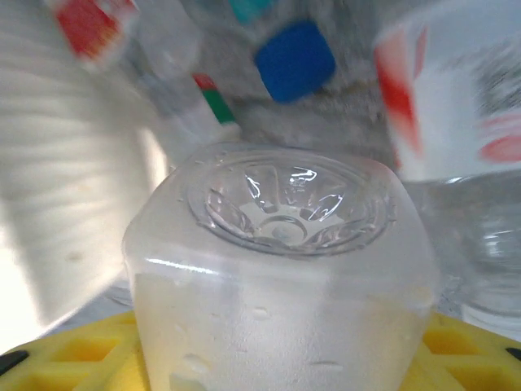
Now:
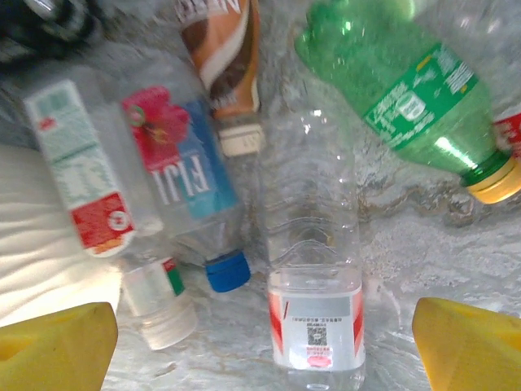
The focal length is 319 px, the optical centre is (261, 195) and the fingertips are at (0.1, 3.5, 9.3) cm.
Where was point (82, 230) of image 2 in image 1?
[70, 34]
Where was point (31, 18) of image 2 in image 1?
out of view
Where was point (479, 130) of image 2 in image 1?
out of view
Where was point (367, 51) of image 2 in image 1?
out of view
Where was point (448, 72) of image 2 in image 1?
out of view
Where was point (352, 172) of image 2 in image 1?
out of view
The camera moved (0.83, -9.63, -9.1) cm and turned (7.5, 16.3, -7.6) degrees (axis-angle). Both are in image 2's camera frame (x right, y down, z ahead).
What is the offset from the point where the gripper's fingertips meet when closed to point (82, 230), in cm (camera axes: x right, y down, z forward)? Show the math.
Match in image 1: (70, 34)
Lens distortion: small
Corrected for the turn = (70, 34) rotated by (-7.5, -16.3, 7.6) degrees = (-35, 19)
Parallax in y = 19 − 230 = -211 px
Pixels from centre = 19 − 195 = -176 px
Depth = (focal length × move down − pixels from centre × move ahead) ÷ parallax = (319 × (-9.63) − (-176) × (-9.1)) ÷ (-211) = (-3071.97 − 1601.6) ÷ (-211) = -4673.57 ÷ (-211) = 22.1 cm
Right of the camera = (x − centre x) × depth ÷ focal length = (82 − 261) × 22.1 ÷ 319 = -12.4 cm
Down from the camera = (y − centre y) × depth ÷ focal length = (230 − 195) × 22.1 ÷ 319 = 2.4 cm
Offset = (right, down, depth) − fingertips = (-12.4, 2.4, 22.1) − (0.1, 3.5, 9.3) = (-12.5, -1.1, 12.8) cm
Between the fingers? no
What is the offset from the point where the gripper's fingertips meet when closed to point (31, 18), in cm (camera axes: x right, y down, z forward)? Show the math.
Match in image 1: out of view, so can't triangulate
Depth ≈ 21.3 cm
Right of the camera ≈ -15.6 cm
Down from the camera ≈ -12.0 cm
Offset = (right, down, depth) − fingertips = (-15.6, -12.0, 21.3) − (0.1, 3.5, 9.3) = (-15.7, -15.5, 12.0) cm
Between the fingers? no
